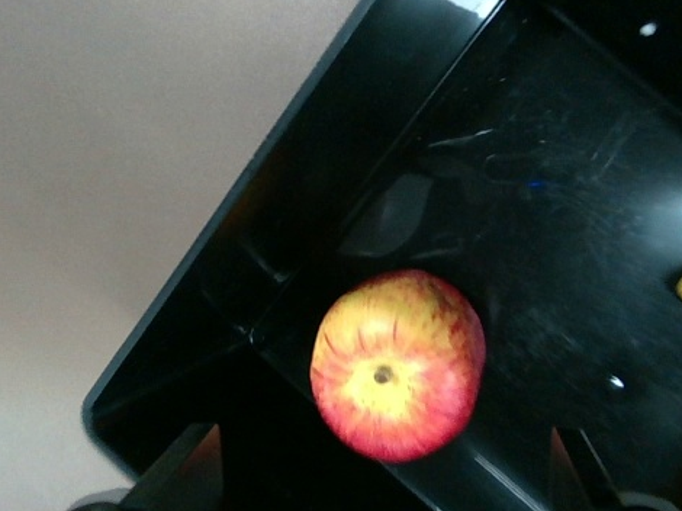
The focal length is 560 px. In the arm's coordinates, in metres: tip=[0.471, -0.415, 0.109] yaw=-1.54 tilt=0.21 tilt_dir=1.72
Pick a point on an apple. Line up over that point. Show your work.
Apple: pixel (399, 363)
Where the gripper would land: (415, 403)
Offset right in the image ≈ -0.006 m
Offset up in the image ≈ 0.015 m
Image right, in the arm's axes = (cos(yaw), sin(yaw)) = (cos(-1.54), sin(-1.54)) = (0.031, -1.000)
Image up, in the arm's axes = (-sin(yaw), cos(yaw)) = (1.000, 0.031)
Move = offset right × image right + offset up × image up = -0.006 × (0.031, -1.000) + 0.015 × (1.000, 0.031) = (0.015, 0.006) m
Goal = tip + move = (0.471, -0.415) + (0.015, 0.006) = (0.486, -0.409) m
Length of the move = √(0.015² + 0.006²) = 0.016 m
Lined up to begin with (within 0.02 m)? 0.016 < 0.02, so yes
